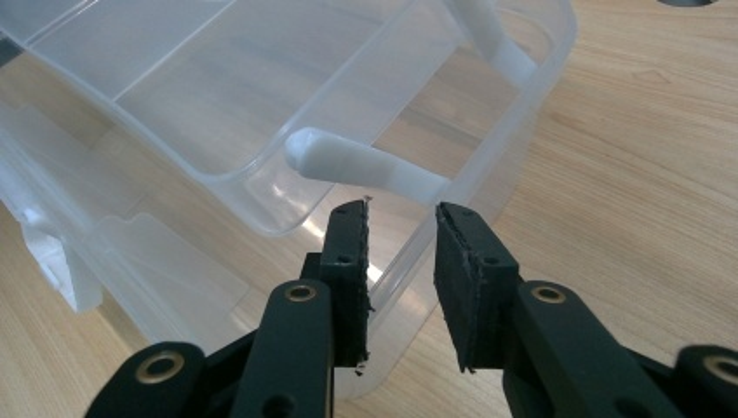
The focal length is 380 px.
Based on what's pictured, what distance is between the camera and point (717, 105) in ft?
0.736

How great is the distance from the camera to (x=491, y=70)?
0.272 metres

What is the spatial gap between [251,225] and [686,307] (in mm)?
234

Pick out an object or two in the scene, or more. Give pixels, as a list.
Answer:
- clear plastic tiered storage box (261, 131)

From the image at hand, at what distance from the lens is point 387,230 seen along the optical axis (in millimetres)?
223

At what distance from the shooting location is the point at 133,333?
22.1 centimetres

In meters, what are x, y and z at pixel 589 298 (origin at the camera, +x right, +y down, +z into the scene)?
(0.109, 0.044, 0.185)

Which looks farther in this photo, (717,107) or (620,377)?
(717,107)

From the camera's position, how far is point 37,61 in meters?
0.410

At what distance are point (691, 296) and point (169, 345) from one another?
219 millimetres

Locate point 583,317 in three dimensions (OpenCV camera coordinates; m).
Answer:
(0.036, 0.018, 0.063)

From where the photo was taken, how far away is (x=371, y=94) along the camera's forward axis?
0.917ft

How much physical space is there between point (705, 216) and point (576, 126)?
0.082 metres

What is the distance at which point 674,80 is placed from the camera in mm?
239

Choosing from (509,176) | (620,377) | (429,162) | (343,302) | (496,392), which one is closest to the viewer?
(620,377)

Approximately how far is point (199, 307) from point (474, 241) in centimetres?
19.2

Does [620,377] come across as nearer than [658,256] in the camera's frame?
Yes

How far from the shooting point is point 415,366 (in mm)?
184
